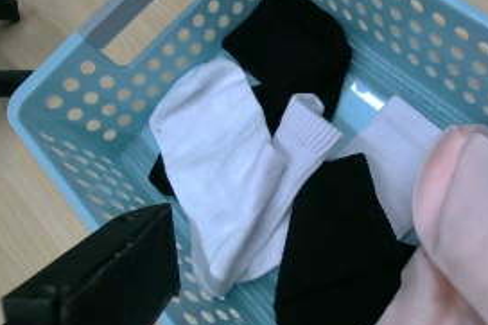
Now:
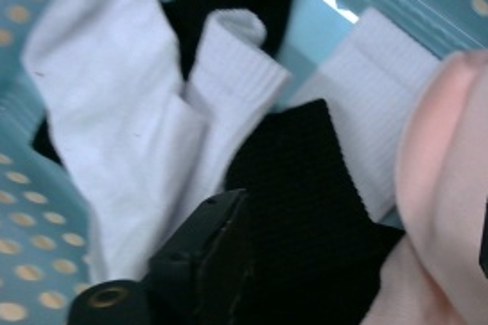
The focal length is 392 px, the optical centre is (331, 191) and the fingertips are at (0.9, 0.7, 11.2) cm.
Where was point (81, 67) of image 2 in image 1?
[189, 127]
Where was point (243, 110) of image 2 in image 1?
[311, 156]
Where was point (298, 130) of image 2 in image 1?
[347, 171]
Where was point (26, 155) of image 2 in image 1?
[139, 186]
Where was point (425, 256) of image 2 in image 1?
[433, 255]
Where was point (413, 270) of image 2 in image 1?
[425, 267]
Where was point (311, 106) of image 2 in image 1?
[355, 157]
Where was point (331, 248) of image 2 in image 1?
[366, 252]
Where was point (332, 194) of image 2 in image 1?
[368, 216]
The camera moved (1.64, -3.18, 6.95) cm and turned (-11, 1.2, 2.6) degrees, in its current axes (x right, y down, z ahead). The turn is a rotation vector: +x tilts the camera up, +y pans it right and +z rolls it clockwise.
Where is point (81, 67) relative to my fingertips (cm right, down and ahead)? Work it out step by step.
Same point in image 1: (189, 127)
Lens distortion: small
With the camera's turn undone = (189, 127) rotated by (11, -1.2, -2.6) degrees = (167, 53)
Disparity in x = 167 - 81 = 86 px
Pixels from centre = 167 - 331 = -164 px
Depth = (focal length * move right - pixels from centre * move ahead) / disparity = (392 * 1.64 - (-164) * 6.95) / 86 = (642.88 - (-1139.8)) / 86 = 1782.68 / 86 = 20.7 cm
Right of the camera = (x - centre x) * depth / focal length = (81 - 331) * 20.7 / 392 = -13.2 cm
Down from the camera = (y - centre y) * depth / focal length = (67 - 191) * 20.7 / 392 = -6.5 cm
Offset = (right, down, depth) - fingertips = (-13.2, -6.5, 20.7) - (0.9, 0.7, 11.2) = (-14.1, -7.2, 9.5) cm
Would closing now pinch that exact spot? no
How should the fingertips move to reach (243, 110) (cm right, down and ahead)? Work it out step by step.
Same point in image 1: (311, 156)
Lens distortion: small
With the camera's turn undone = (311, 156) rotated by (11, -1.2, -2.6) degrees = (298, 79)
Disparity in x = 298 - 243 = 55 px
Pixels from centre = 298 - 331 = -33 px
Depth = (focal length * move right - pixels from centre * move ahead) / disparity = (392 * 1.64 - (-33) * 6.95) / 55 = (642.88 - (-229.35)) / 55 = 872.23 / 55 = 15.9 cm
Right of the camera = (x - centre x) * depth / focal length = (243 - 331) * 15.9 / 392 = -3.6 cm
Down from the camera = (y - centre y) * depth / focal length = (110 - 191) * 15.9 / 392 = -3.3 cm
Offset = (right, down, depth) - fingertips = (-3.6, -3.3, 15.9) - (0.9, 0.7, 11.2) = (-4.5, -4.0, 4.7) cm
Would closing now pinch that exact spot? no
